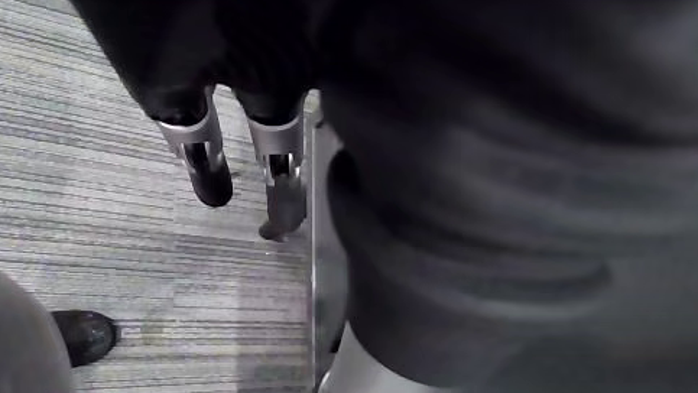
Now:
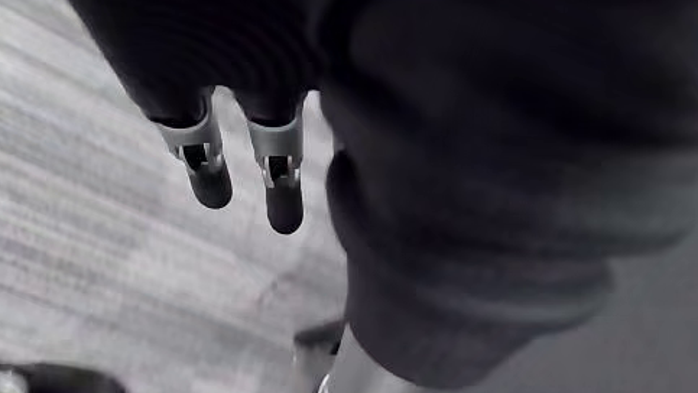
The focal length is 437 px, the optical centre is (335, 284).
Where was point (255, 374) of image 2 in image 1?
[232, 277]
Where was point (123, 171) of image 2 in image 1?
[19, 104]
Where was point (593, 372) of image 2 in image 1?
hidden
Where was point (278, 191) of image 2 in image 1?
on the gripper
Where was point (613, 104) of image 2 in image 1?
on the gripper
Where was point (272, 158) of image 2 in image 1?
on the gripper
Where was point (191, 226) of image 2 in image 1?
[114, 145]
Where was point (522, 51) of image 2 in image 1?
on the gripper
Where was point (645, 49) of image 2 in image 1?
on the gripper
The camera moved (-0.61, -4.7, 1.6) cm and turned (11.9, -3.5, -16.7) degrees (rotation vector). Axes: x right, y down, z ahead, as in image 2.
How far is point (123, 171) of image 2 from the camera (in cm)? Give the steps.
Match in image 1: (19, 104)
Lens distortion: small
Corrected for the turn = (19, 104) rotated by (-11.9, 3.5, 16.7) degrees = (124, 138)
Disparity in y = 138 - 171 = -33 px
Pixels from centre = 138 - 284 = -146 px
Depth = (focal length * move down - pixels from centre * move ahead) / disparity = (437 * (-4.7) - (-146) * 1.6) / (-33) = (-2053.9 - (-233.6)) / (-33) = -1820.3 / (-33) = 55.2 cm
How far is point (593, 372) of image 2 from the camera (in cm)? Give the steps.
Match in image 1: hidden, so can't triangulate
Estimated depth: about 20.8 cm
